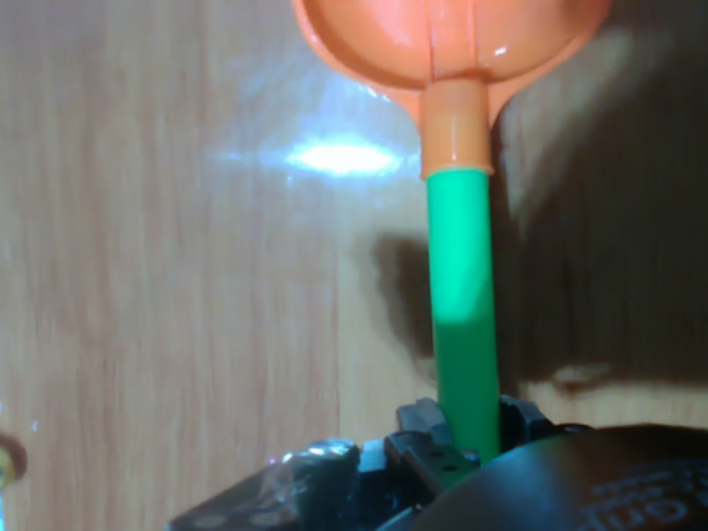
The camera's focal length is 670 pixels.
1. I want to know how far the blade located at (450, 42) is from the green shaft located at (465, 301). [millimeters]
About 84 mm
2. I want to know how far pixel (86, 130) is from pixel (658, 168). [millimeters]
About 218 mm
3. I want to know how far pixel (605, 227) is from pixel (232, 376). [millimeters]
About 163 mm
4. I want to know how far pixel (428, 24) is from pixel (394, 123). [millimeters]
About 46 mm
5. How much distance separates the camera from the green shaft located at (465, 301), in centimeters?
About 18.2 cm
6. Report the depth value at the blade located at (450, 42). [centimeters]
About 20.9 cm
